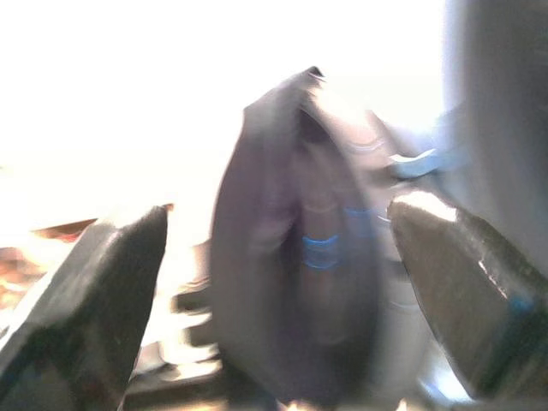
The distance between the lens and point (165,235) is 9.7 cm.
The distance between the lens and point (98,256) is 6.3 cm.
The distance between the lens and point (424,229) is 8.3 cm.
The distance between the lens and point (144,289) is 7.8 cm.
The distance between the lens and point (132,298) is 7.1 cm.
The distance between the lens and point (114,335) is 6.5 cm.
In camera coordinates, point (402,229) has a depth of 9.6 cm.
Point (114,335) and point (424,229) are 7.1 cm apart.
